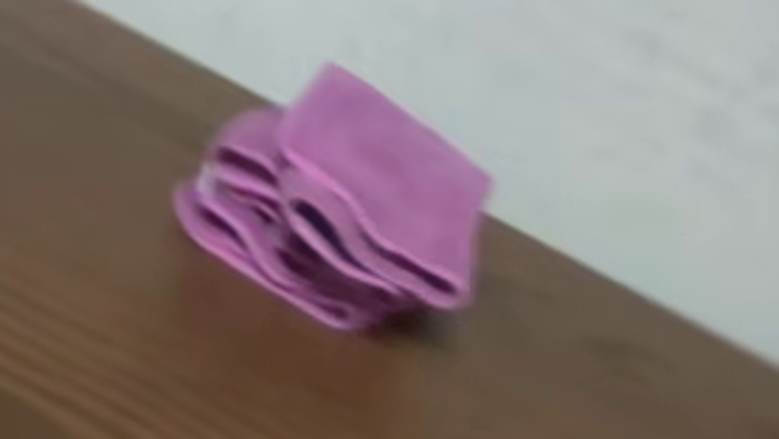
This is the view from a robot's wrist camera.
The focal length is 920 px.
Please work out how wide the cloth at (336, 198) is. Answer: Best guess: 0.137 m.
